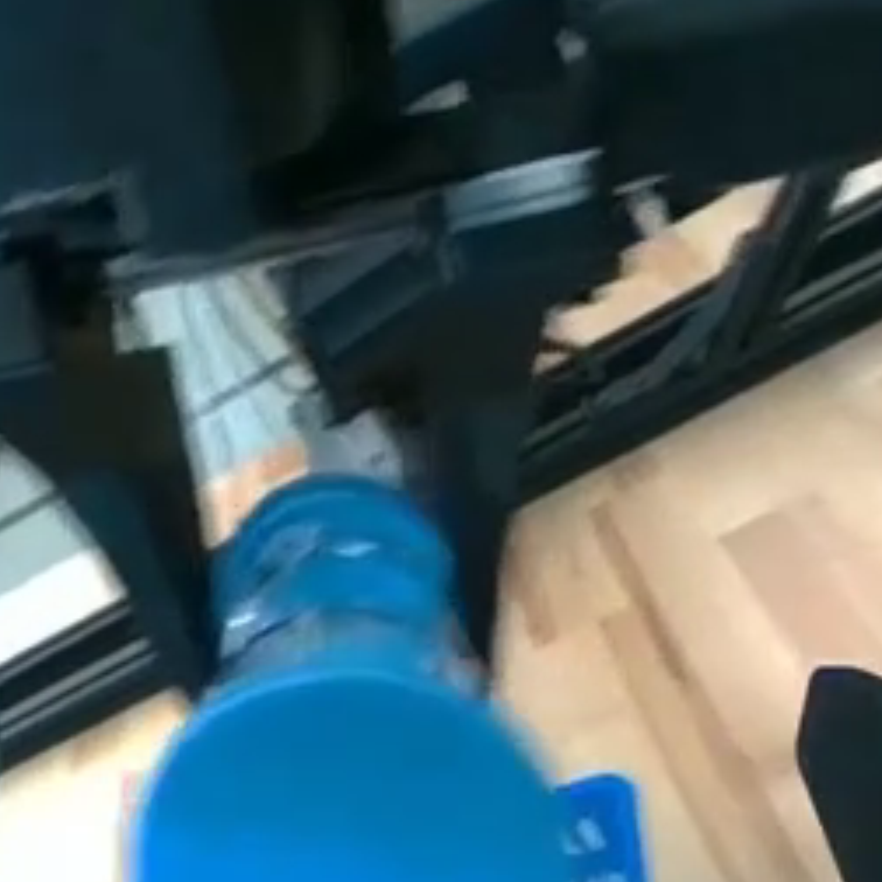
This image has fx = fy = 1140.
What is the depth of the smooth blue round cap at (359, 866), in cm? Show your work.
True size: about 4.1 cm
Edge pixels: (134, 866), (565, 866)
Apparent size = 565 - 134 = 431 px
Distance = focal length * true size / apparent size = 1140 * 4.1 / 431 = 10.8 cm
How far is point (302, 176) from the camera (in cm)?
16.9
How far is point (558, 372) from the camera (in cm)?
58.1
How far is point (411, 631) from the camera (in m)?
0.140
